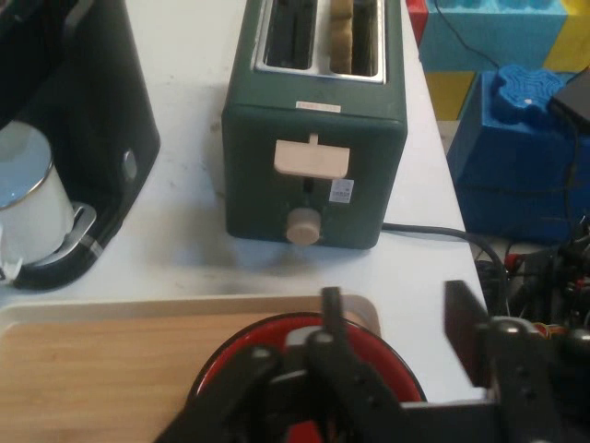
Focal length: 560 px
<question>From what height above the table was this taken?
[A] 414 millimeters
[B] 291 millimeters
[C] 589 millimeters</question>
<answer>A</answer>
